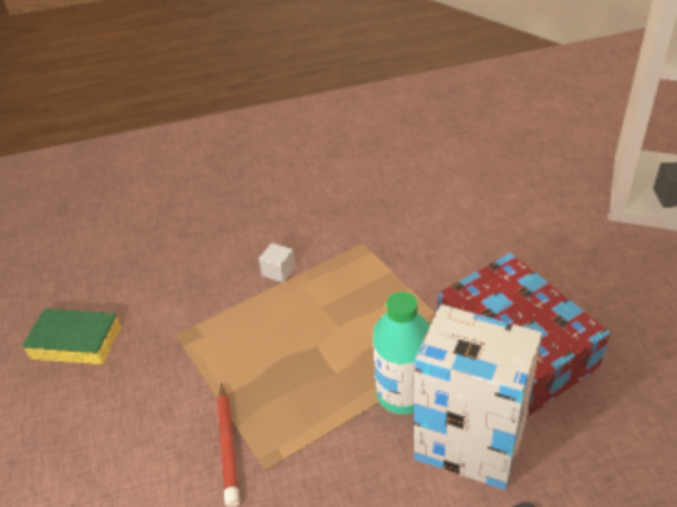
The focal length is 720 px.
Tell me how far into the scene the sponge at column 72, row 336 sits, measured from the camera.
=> The camera sees the sponge at column 72, row 336 at a depth of 84.8 centimetres.
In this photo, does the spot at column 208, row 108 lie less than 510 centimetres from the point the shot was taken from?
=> yes
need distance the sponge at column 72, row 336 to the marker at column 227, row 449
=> A string stretched from the sponge at column 72, row 336 to the marker at column 227, row 449 would measure 24.6 centimetres.
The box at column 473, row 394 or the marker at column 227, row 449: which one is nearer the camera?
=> Of the box at column 473, row 394 and the marker at column 227, row 449, the camera is closer to the box.
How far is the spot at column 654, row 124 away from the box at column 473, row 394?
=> The spot at column 654, row 124 and the box at column 473, row 394 sit about 72.3 centimetres from each other.
